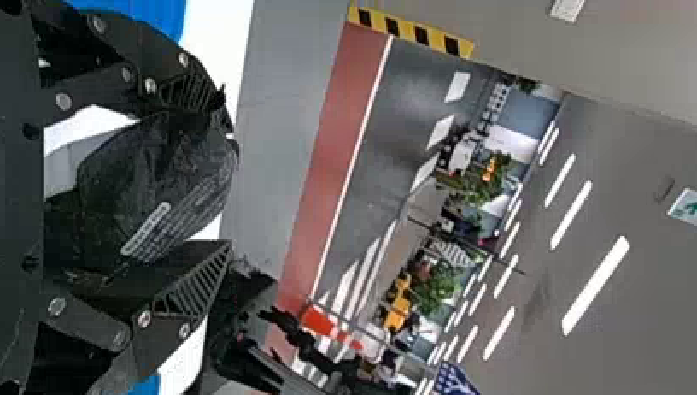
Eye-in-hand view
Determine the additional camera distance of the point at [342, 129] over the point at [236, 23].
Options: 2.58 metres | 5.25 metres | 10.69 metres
2.58 metres
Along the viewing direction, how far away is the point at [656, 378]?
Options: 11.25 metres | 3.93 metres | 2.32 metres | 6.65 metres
2.32 metres
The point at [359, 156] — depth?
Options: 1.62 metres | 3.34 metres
3.34 metres
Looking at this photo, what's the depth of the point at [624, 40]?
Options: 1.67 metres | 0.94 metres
1.67 metres
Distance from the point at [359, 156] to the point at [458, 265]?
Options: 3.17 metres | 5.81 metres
5.81 metres
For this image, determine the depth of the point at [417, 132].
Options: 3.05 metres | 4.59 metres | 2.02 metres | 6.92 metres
4.59 metres
